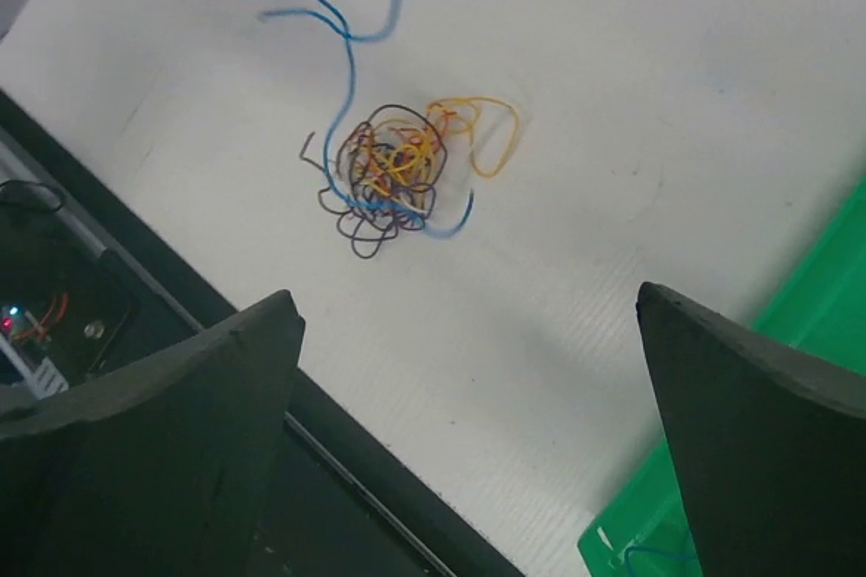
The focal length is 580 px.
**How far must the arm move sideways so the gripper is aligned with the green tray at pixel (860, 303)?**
right: 20.5 cm

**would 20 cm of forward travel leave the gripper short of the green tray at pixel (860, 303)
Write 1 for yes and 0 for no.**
0

